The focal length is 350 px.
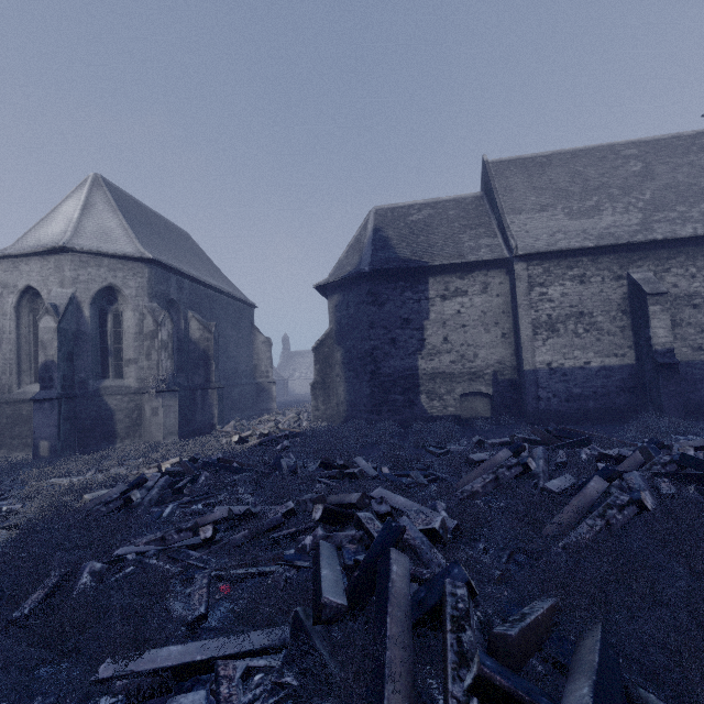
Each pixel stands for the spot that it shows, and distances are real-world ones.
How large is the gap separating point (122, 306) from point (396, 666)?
50.8ft

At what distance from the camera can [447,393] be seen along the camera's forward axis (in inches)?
599

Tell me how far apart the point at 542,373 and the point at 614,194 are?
8.88 m

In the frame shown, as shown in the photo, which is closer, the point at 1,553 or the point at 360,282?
the point at 1,553

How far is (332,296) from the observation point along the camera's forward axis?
714 inches

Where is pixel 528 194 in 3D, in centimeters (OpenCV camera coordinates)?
(827, -739, 1648)

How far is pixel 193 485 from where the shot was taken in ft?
24.9

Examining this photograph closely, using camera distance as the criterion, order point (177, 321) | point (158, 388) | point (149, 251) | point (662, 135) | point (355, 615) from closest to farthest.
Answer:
1. point (355, 615)
2. point (158, 388)
3. point (149, 251)
4. point (177, 321)
5. point (662, 135)

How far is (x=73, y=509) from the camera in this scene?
5992 millimetres

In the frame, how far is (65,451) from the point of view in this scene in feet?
38.2

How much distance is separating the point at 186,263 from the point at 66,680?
1809 centimetres

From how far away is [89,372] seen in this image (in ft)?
42.0

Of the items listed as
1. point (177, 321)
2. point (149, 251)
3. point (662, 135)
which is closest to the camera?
point (149, 251)

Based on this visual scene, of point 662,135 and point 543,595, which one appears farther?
point 662,135

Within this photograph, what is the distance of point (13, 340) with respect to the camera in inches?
500

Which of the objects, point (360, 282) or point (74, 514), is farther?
point (360, 282)

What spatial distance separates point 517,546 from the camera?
411 cm

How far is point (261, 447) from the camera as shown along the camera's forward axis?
11.1 m

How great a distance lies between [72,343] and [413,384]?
13020mm

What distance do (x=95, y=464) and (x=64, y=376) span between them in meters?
3.33

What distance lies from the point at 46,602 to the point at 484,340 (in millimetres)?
14823

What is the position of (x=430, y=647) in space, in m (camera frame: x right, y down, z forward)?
(0.59, 2.21, 2.63)

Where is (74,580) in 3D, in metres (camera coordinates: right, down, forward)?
(-3.07, 2.53, 3.89)
